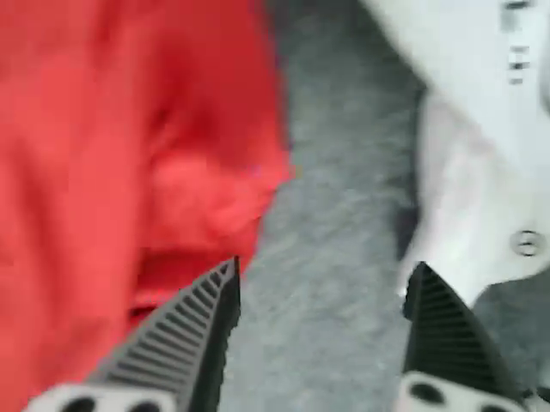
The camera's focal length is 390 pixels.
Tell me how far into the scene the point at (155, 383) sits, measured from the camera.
about 8 centimeters
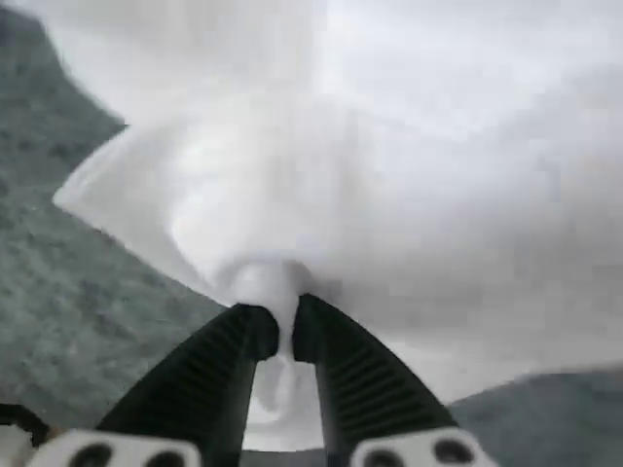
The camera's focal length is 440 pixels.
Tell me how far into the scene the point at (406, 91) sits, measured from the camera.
about 11 centimeters
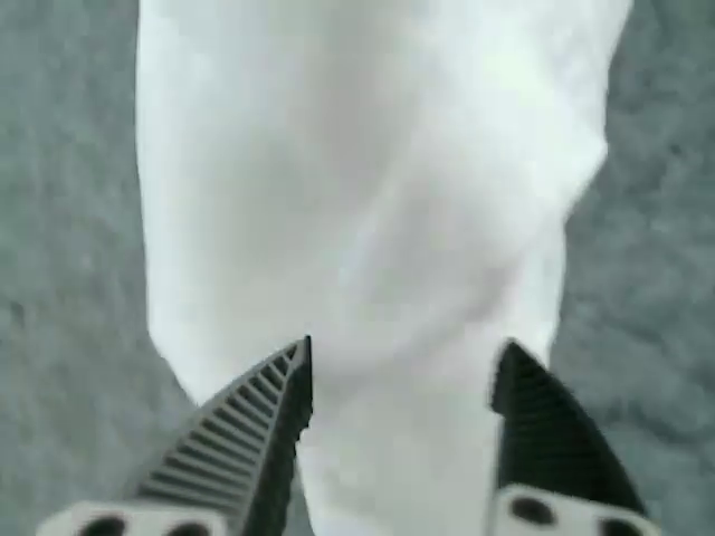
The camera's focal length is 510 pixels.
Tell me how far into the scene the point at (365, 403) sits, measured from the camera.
about 14 centimeters
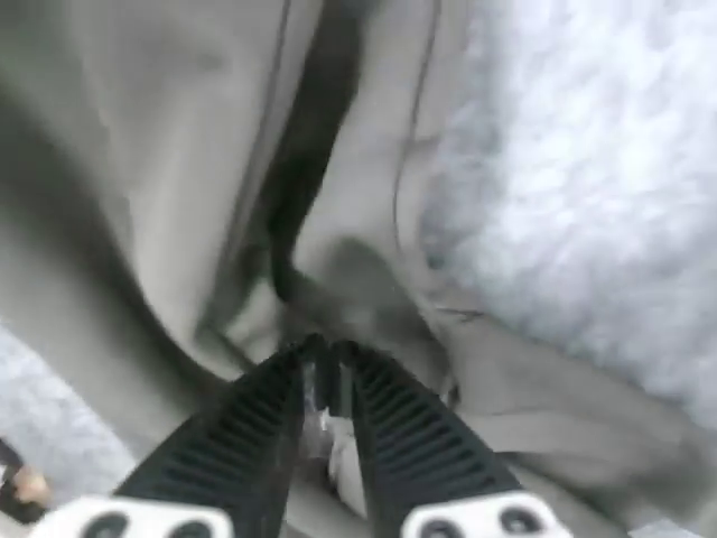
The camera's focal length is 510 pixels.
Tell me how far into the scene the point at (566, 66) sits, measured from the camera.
about 11 centimeters
